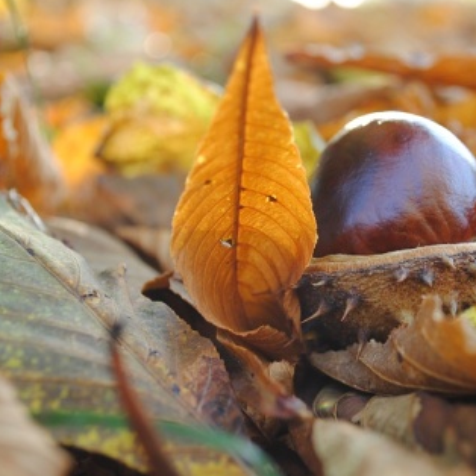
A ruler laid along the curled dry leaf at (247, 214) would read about 5.9 cm.
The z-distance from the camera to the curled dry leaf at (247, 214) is 19.8 cm.
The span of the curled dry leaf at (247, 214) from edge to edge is 2.5 cm.
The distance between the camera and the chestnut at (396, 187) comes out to 20.6 cm.
